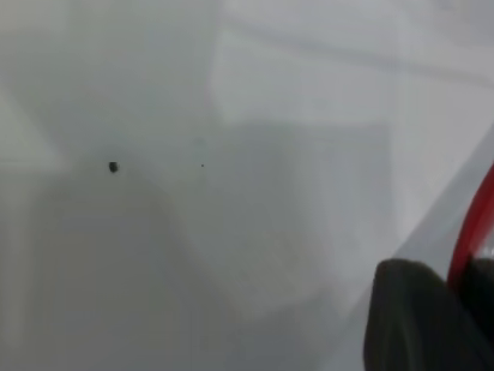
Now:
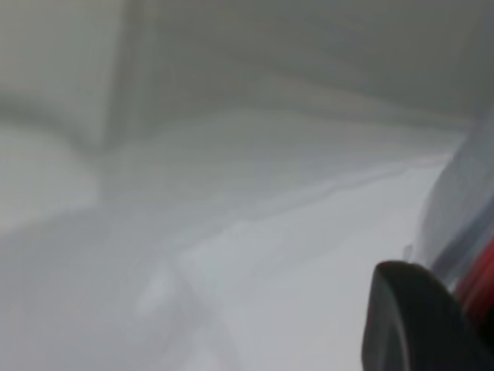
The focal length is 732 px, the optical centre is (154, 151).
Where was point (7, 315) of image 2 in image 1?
out of view
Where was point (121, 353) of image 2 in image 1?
out of view
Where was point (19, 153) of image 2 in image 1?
out of view
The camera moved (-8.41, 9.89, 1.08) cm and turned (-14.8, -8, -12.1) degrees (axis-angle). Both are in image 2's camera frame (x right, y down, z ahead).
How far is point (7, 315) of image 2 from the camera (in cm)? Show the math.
In image 1: out of view, so can't triangulate
Depth by eye ≈ 19.4 cm
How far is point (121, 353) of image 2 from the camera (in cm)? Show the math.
In image 1: out of view, so can't triangulate
Depth by eye ≈ 21.1 cm
